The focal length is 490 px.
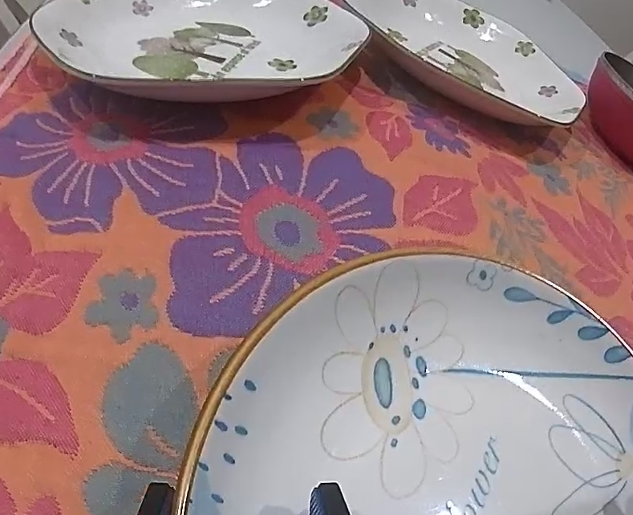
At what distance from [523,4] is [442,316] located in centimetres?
72.5

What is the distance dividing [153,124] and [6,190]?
0.258 ft

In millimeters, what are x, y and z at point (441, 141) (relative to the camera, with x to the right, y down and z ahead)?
(73, -69, 278)

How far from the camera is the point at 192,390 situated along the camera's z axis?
0.15 meters

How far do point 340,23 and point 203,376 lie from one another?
0.808ft

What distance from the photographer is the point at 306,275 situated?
190 millimetres

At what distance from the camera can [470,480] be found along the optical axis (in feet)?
0.48

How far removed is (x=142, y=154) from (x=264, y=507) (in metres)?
0.16

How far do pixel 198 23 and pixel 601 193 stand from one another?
0.963ft

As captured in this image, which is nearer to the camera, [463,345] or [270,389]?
[270,389]

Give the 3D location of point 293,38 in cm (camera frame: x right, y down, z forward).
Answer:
(-1.0, -14.6, 30.6)

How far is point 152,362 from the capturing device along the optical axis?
151mm

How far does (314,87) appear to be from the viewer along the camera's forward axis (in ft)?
0.92

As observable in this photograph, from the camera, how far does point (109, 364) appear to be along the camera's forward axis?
147mm

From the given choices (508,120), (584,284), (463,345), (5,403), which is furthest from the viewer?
(508,120)

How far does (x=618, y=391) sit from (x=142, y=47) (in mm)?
306

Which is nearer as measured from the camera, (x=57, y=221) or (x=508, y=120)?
(x=57, y=221)

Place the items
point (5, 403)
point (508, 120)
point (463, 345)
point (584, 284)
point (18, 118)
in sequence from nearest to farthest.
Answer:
point (5, 403)
point (463, 345)
point (18, 118)
point (584, 284)
point (508, 120)

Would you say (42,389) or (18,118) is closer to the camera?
(42,389)

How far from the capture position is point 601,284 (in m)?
0.24

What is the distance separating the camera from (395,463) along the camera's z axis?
141 mm

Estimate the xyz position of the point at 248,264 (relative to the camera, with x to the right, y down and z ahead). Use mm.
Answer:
(-26, 3, 186)

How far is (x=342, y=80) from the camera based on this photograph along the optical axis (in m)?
0.29
